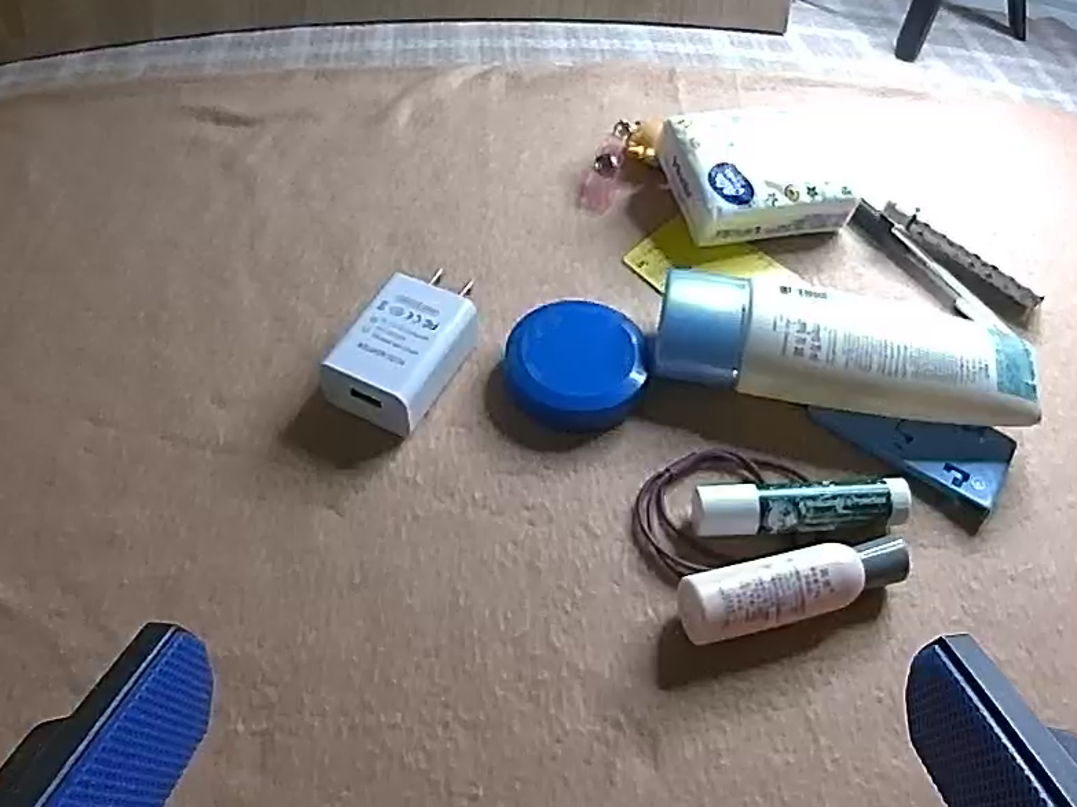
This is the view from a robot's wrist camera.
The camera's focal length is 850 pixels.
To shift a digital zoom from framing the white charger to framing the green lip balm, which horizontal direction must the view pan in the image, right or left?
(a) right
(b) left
a
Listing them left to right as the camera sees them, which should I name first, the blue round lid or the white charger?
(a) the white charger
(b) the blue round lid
a
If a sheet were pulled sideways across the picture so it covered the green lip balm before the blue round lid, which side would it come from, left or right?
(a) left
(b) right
b
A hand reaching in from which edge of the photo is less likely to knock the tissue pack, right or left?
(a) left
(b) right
a
